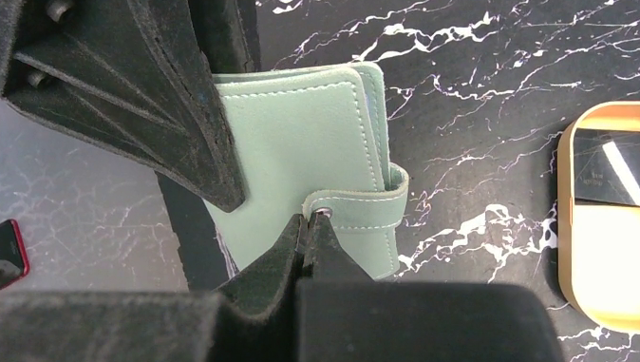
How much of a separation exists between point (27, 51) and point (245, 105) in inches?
2.28

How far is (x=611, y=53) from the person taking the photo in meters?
0.38

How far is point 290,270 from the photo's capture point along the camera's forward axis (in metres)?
0.09

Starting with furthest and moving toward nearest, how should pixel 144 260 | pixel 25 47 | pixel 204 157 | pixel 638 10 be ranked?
pixel 144 260
pixel 638 10
pixel 204 157
pixel 25 47

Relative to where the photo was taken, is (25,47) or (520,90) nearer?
(25,47)

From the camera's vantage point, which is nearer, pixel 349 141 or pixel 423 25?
pixel 349 141

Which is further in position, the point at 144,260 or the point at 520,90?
the point at 144,260

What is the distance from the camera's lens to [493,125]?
402mm

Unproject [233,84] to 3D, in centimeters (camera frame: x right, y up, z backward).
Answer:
(-2.6, 2.9, -12.3)

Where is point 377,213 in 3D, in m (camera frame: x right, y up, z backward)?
(0.020, -0.011, -0.146)

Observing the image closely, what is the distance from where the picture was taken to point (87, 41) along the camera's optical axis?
115mm

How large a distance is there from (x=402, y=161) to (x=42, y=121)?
13.31 inches

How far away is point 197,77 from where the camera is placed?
0.372 ft

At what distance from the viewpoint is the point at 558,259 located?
1.199 ft

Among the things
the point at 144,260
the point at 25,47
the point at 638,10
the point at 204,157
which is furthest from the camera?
the point at 144,260

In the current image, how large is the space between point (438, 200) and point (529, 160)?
95mm

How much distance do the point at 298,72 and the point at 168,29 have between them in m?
0.04

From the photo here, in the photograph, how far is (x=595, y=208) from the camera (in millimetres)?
366

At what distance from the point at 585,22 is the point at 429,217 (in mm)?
245

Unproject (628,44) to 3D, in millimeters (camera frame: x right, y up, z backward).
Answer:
(295, 131, -381)

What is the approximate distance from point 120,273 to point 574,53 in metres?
0.54

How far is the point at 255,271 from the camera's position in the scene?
0.09 m

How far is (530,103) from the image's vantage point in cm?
39.6
